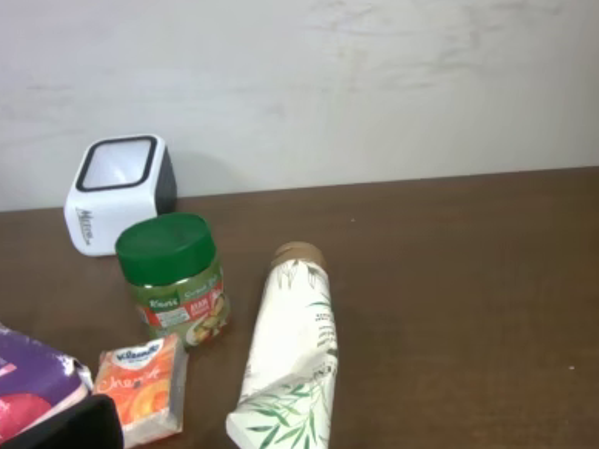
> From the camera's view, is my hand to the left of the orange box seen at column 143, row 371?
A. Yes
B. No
B. No
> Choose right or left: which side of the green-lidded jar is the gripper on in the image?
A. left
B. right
B. right
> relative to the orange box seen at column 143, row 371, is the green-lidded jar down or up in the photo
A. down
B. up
B. up
